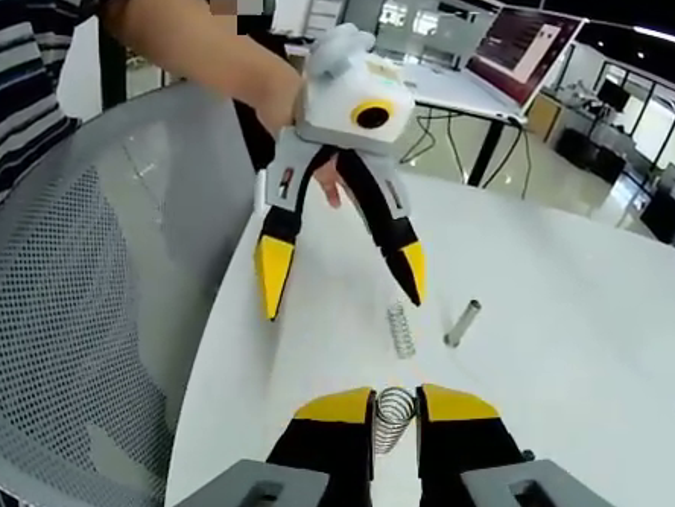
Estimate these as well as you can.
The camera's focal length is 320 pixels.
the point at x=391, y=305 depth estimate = 12.4 in
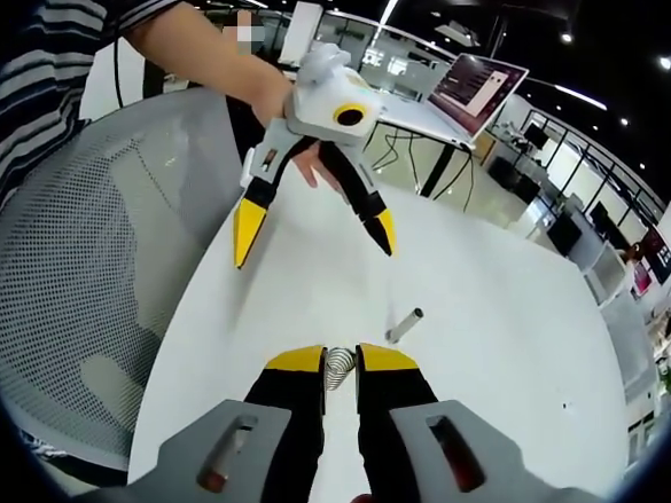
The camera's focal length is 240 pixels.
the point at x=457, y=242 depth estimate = 17.0 in
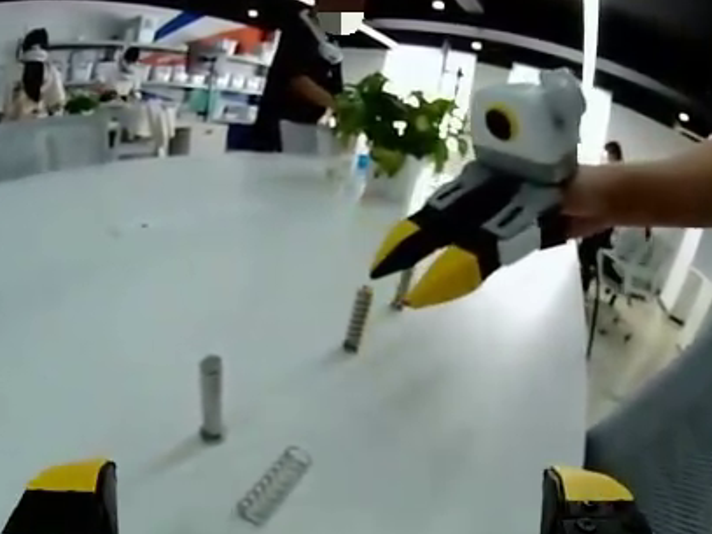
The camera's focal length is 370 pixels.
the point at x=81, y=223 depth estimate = 17.6 in
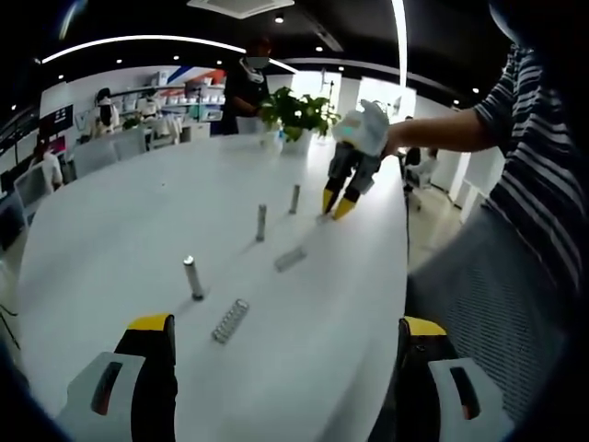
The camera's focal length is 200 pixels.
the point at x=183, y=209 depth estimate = 13.6 in
